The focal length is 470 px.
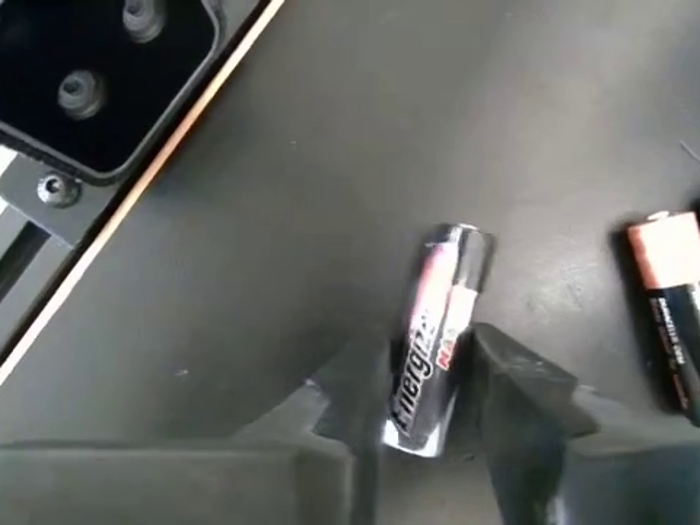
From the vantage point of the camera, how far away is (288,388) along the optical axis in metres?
0.11

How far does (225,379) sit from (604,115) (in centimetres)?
11.1

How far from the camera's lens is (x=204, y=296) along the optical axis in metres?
0.11

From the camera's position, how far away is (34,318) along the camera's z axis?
114 mm

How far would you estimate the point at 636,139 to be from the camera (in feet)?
0.37

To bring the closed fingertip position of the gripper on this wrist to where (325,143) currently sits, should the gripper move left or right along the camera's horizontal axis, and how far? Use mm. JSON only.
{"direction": "left", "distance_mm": 23}

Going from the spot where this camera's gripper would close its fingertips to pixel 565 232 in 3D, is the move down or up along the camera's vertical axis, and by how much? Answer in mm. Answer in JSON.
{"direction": "up", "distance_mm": 27}

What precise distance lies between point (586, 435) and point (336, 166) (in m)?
0.08

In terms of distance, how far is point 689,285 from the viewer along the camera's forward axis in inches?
3.76

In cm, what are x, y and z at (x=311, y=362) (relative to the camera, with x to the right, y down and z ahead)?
(-0.9, 2.3, 11.0)

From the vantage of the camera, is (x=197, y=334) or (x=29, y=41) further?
(x=197, y=334)

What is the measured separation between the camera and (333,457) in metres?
0.05

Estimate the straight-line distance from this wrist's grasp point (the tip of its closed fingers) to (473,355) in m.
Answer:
0.01

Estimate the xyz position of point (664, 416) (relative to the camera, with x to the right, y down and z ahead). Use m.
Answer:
(0.074, 0.036, 0.106)

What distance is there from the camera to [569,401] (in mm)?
66

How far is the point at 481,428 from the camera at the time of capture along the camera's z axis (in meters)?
0.09

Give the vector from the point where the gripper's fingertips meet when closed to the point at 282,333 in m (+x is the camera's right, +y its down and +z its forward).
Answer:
(-0.033, -0.003, 0.003)

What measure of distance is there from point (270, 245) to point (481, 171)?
0.05 m

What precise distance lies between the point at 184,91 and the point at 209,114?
0.01 m

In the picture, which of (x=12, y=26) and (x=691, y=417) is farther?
(x=691, y=417)

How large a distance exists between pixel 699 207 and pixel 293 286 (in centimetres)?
10.0

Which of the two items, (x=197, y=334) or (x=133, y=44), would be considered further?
(x=197, y=334)

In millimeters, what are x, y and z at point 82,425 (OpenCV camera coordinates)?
(-61, 37, 111)

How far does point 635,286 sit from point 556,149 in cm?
3.8

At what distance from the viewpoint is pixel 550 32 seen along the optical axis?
11.6cm
